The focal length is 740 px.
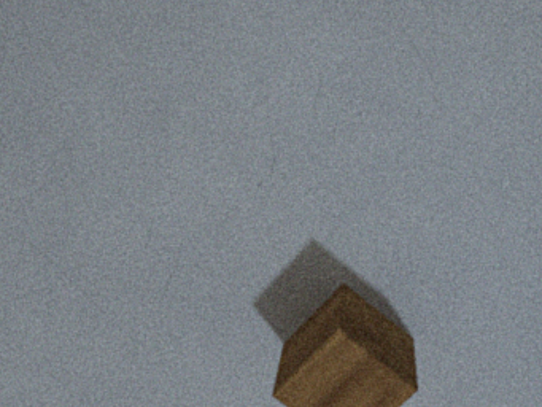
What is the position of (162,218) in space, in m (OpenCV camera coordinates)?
(-0.031, 0.005, 0.219)

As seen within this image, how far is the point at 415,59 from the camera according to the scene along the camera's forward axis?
0.193 m

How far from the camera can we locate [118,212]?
8.65 inches

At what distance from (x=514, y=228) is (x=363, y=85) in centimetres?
5.9

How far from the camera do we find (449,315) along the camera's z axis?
21.7 centimetres

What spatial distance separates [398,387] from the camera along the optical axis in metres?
0.195

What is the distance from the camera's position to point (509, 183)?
0.660 feet

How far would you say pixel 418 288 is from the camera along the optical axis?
0.216 metres

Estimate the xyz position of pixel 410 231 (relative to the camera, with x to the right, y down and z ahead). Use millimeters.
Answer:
(40, 8, 210)

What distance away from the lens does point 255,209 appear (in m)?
0.214

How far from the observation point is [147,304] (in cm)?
22.9

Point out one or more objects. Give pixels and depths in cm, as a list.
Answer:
- block (347, 369): 19.5 cm
